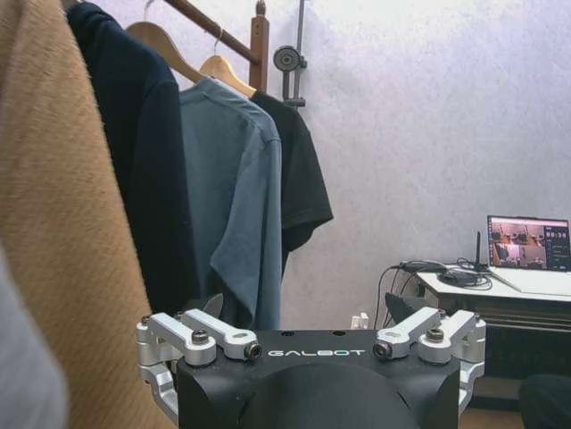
depth reading for the point at [228, 244]: 54.1 centimeters
the point at [252, 179] depth from viewpoint: 54.6 centimeters
d(the point at [466, 76], the blue-grey shirt located at [234, 197]): 158.9 centimeters
farthest of the blue-grey shirt located at [234, 197] and the point at [342, 14]: The point at [342, 14]
the point at [342, 14] distance from the point at [453, 131]: 77.5 centimeters
the point at [228, 244] to the point at [252, 179] dist: 10.7 centimeters
farther one between the point at [495, 239] and the point at [244, 274]: The point at [495, 239]
